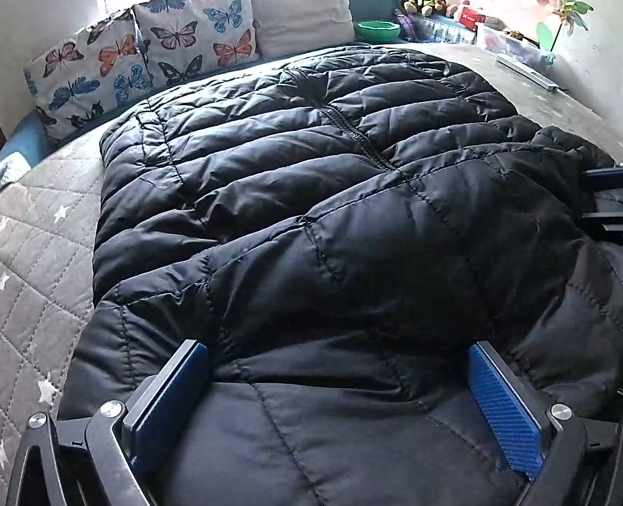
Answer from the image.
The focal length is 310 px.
- distance from camera to the spot at pixel [600, 275]: 119 millimetres
- distance from camera to the spot at pixel [440, 31]: 1725 millimetres
- distance from camera to the spot at pixel [155, 174]: 212 millimetres
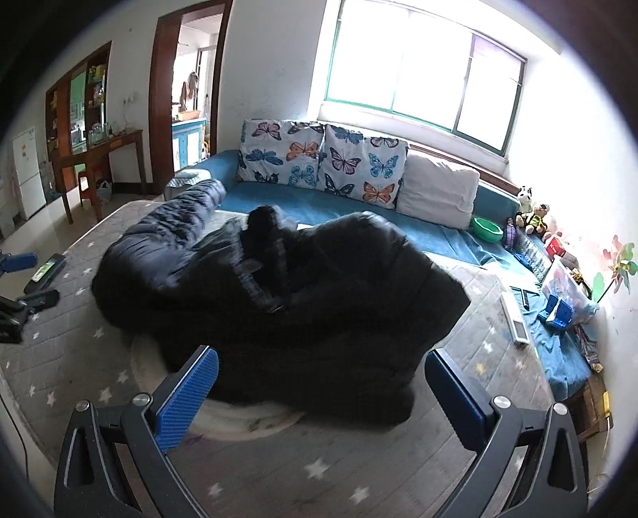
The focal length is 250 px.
- distance from camera to the spot at pixel [229, 378]: 221 millimetres
- distance from camera to the spot at pixel [354, 156]: 1302 millimetres
- distance from camera to the spot at pixel [343, 103]: 2026 millimetres
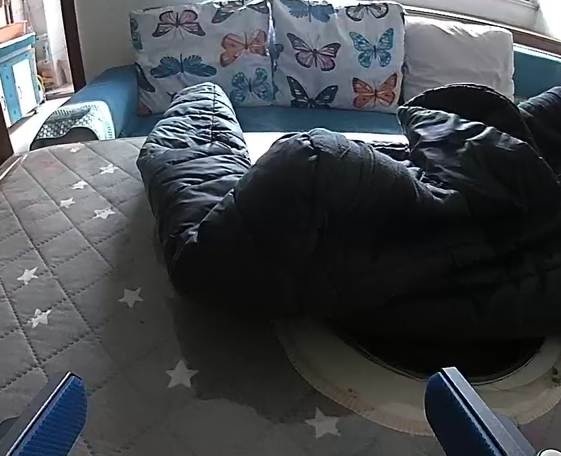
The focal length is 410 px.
- distance from camera to the spot at pixel [119, 151]: 667 millimetres
- distance from camera to the spot at pixel [238, 278]: 285 millimetres
- distance from camera to the spot at pixel [228, 357]: 321 millimetres
